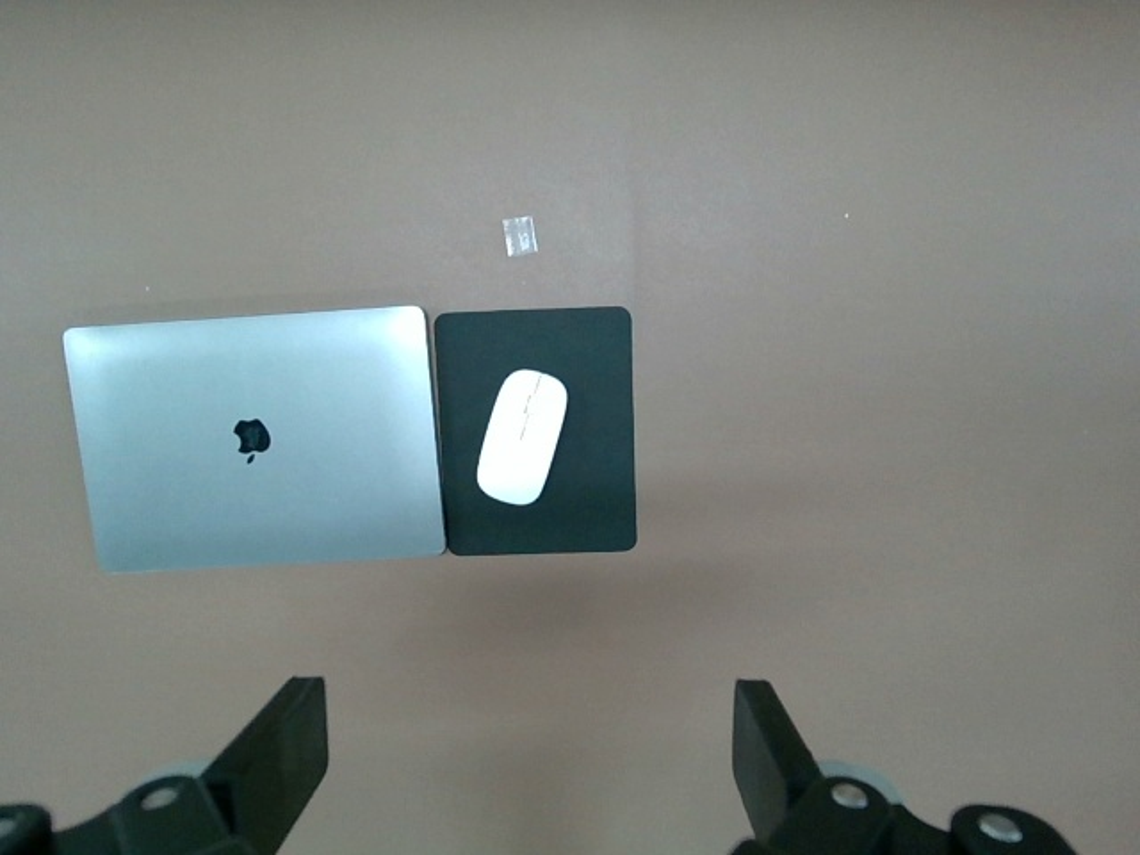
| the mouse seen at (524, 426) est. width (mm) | 60 |
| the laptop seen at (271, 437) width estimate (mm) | 210 |
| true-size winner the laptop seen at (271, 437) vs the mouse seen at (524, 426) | laptop |
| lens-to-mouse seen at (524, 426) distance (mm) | 561 |
